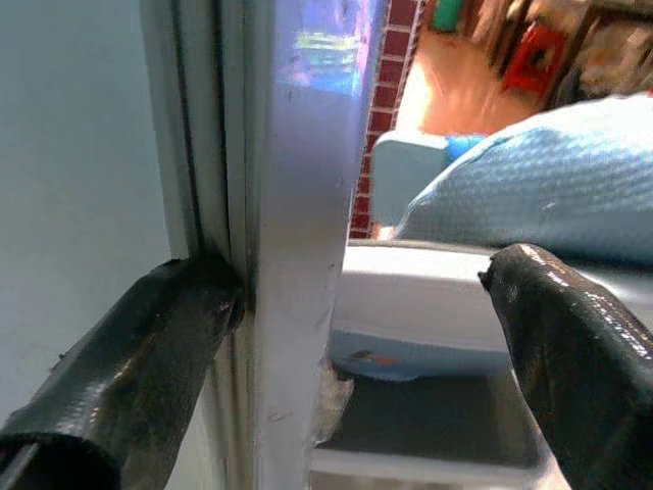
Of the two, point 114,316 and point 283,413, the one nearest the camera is point 114,316.
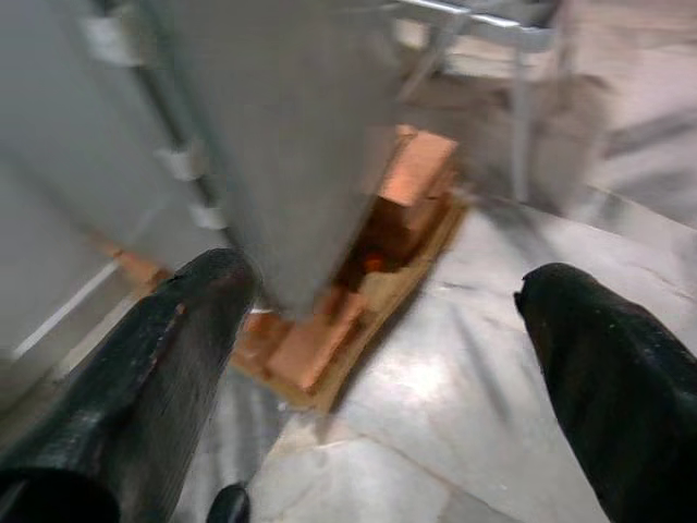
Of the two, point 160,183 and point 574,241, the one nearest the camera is point 160,183.
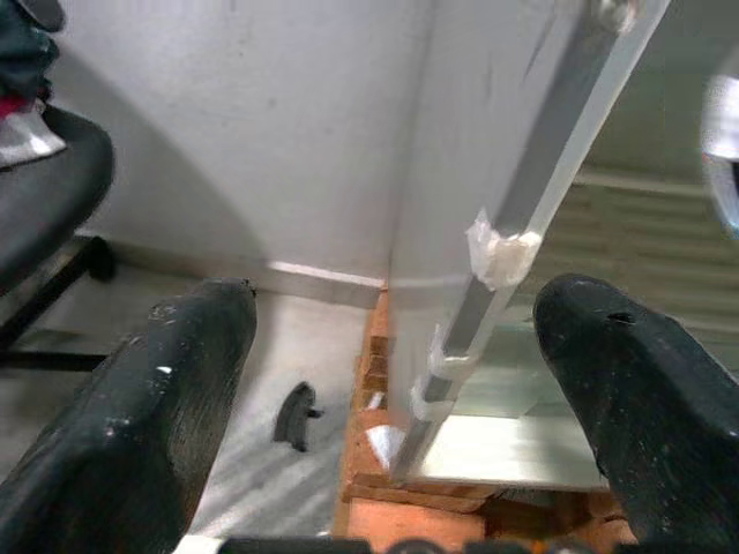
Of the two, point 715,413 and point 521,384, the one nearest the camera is point 715,413.
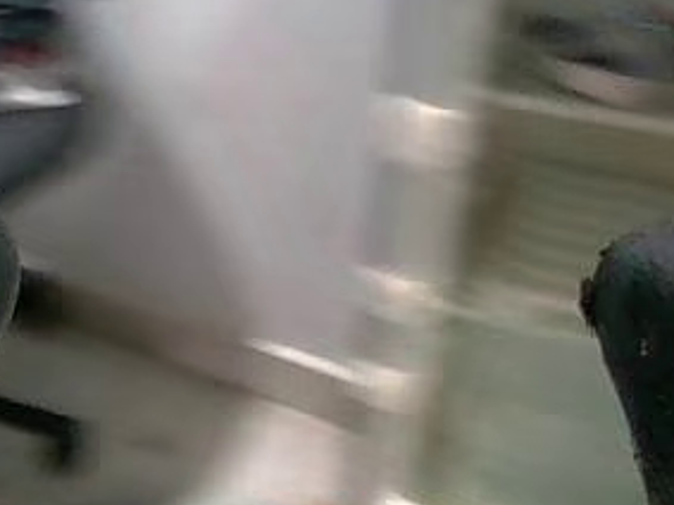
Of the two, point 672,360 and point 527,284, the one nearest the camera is point 672,360.
